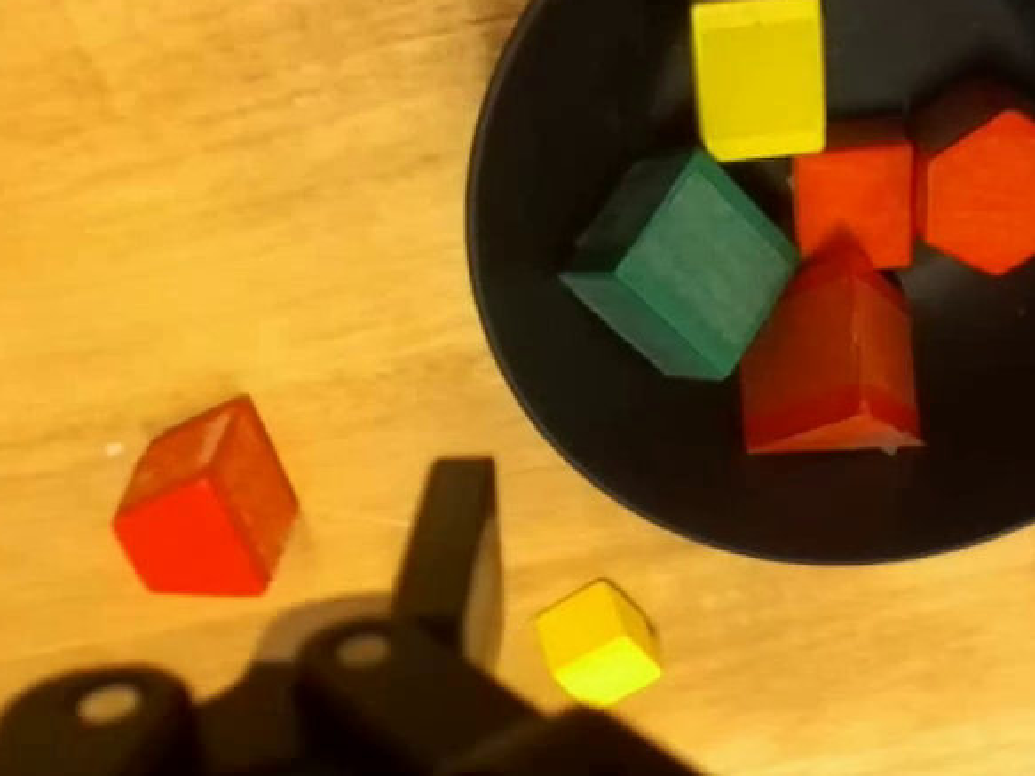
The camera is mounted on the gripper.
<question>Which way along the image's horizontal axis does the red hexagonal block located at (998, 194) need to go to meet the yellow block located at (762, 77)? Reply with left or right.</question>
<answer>Left</answer>
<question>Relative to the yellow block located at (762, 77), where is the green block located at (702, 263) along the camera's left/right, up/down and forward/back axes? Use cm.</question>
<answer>Left 1.2 cm, down 3.6 cm, forward 2.0 cm</answer>
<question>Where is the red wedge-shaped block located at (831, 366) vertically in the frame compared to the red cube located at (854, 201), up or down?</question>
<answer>Down</answer>
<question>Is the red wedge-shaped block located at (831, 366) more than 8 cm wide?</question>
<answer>No</answer>
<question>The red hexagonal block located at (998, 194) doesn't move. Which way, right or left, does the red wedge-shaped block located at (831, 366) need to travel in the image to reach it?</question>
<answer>Right</answer>
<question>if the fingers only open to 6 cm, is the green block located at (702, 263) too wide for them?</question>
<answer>No</answer>
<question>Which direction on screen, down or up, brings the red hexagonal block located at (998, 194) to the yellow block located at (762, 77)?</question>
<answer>Up</answer>
